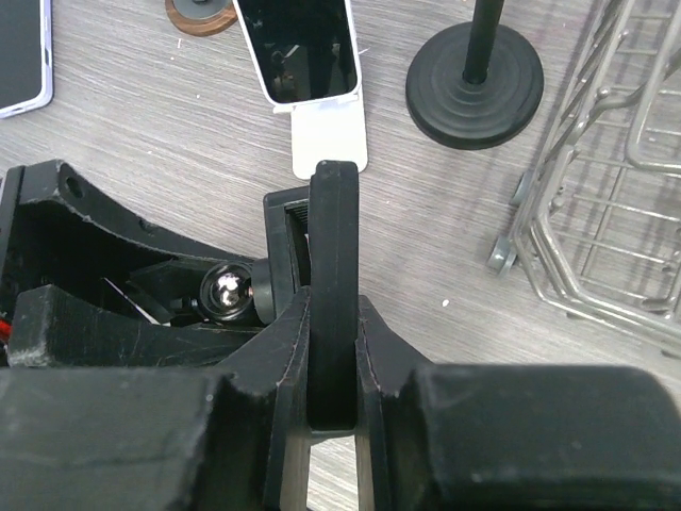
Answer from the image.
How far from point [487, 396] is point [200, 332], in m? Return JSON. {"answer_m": 0.145}
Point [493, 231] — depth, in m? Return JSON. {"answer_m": 0.331}
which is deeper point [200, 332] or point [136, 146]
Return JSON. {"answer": "point [136, 146]"}
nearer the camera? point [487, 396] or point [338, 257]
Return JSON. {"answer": "point [487, 396]"}
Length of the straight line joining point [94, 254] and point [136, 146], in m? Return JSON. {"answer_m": 0.290}
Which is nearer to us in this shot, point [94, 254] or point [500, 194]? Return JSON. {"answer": "point [94, 254]"}
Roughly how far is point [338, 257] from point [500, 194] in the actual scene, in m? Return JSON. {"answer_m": 0.265}
